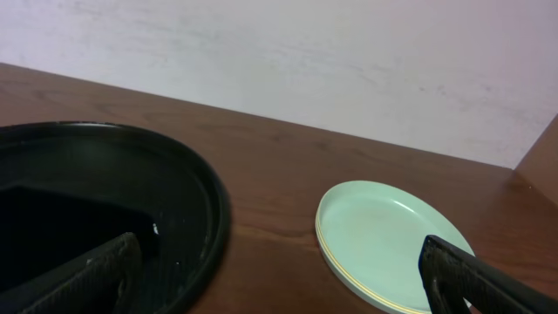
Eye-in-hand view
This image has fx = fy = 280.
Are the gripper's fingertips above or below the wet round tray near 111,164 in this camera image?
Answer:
Below.
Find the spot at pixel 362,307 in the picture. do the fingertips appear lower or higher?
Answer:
Higher.
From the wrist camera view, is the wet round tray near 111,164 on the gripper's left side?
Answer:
Yep.
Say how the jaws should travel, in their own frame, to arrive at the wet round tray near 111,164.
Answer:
Left 8.7 inches; down 3.7 inches; forward 10.3 inches.
